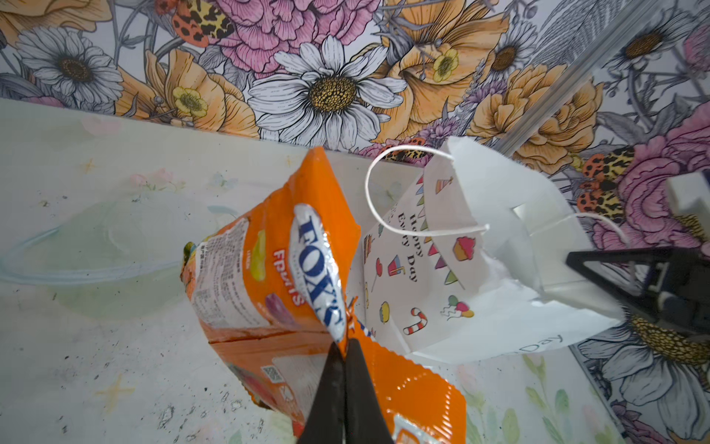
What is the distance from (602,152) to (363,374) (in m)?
0.790

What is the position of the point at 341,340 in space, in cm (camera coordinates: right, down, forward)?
(-0.1, 3.9, 8.2)

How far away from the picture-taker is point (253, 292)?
0.340 feet

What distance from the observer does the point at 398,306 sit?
30.5cm

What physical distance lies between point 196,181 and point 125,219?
0.384 feet

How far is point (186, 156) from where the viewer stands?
1.552ft

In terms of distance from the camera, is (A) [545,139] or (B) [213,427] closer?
(B) [213,427]

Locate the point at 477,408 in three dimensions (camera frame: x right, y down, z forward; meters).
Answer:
(0.209, 0.289, 0.395)

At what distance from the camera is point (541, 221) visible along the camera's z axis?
12.69 inches

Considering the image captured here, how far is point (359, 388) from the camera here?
0.229ft

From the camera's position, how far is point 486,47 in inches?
21.03

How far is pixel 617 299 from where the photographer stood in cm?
24.8

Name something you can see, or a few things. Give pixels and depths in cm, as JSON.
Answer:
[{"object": "paper bag", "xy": [499, 330], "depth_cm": 23.2}, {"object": "orange packet", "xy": [269, 269], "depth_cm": 9.7}]

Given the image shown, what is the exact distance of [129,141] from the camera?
44.8cm

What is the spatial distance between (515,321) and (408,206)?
0.501 feet

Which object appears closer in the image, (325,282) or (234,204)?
(325,282)

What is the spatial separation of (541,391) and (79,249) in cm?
76.6

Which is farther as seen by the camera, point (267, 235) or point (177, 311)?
point (177, 311)
